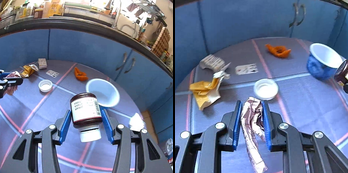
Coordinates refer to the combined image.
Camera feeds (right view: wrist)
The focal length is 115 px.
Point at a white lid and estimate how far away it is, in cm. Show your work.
Position in the image: (266, 88)
Opposite edges: (253, 89), (278, 89)
Apparent span = 278 - 253 = 25 px
Actual span ≈ 4.3 cm
Depth = focal length × actual span / apparent span = 115 × 4.3 / 25 = 19.8 cm
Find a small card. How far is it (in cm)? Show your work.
Position in the image: (246, 69)
Opposite edges: (235, 71), (257, 67)
Apparent span = √((257 - 235)² + (71 - 67)²) = 22 px
Actual span ≈ 4.6 cm
Depth = focal length × actual span / apparent span = 115 × 4.6 / 22 = 24.0 cm
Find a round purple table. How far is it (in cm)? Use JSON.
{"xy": [317, 106], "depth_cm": 18.6}
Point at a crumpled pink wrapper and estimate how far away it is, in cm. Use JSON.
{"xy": [253, 125], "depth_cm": 9.6}
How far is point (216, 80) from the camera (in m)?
0.177
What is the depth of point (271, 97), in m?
0.191
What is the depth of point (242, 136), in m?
0.151
